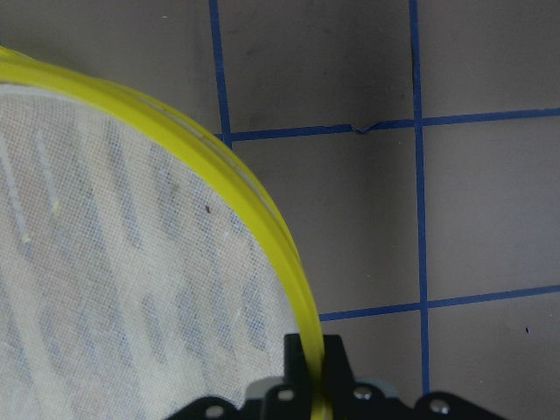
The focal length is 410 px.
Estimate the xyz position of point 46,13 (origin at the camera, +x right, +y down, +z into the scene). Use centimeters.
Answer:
(-25.7, -21.5, 44.1)

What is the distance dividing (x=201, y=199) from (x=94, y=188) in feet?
0.141

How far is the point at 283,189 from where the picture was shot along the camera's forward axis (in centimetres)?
49.4

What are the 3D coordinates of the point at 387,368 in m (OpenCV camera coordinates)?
(0.141, 0.212, 0.543)

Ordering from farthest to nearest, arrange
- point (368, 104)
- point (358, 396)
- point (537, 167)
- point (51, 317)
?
point (537, 167)
point (368, 104)
point (51, 317)
point (358, 396)

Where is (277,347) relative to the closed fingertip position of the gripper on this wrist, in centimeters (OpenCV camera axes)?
(-1.3, -0.2, 0.4)

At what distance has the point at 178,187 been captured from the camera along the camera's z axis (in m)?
0.156

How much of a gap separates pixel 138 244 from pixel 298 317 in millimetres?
77

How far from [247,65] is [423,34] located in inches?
8.42

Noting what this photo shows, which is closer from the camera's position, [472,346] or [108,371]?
[108,371]

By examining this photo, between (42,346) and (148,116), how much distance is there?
12.5 cm

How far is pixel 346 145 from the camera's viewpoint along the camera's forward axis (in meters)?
0.494

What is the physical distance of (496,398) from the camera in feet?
1.861

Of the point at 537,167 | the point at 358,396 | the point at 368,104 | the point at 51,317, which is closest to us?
the point at 358,396

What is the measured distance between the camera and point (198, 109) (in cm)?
47.1

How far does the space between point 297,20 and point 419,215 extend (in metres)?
0.278

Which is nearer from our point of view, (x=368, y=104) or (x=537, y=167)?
(x=368, y=104)

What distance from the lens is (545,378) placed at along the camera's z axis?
0.571 meters

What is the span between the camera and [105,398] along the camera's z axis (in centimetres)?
18.0

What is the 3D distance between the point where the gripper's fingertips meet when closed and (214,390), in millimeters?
47

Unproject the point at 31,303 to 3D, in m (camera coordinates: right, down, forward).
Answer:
(-0.106, 0.040, 0.172)

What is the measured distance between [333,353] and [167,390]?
0.273 feet

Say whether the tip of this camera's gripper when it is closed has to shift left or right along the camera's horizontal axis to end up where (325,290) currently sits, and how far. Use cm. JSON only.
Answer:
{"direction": "right", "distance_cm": 4.4}

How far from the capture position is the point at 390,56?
48.3 centimetres

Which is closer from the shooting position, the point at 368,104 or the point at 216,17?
the point at 216,17

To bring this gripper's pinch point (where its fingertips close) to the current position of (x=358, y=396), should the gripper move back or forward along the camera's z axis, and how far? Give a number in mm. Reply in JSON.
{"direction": "back", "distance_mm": 50}

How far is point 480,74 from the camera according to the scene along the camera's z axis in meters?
0.498
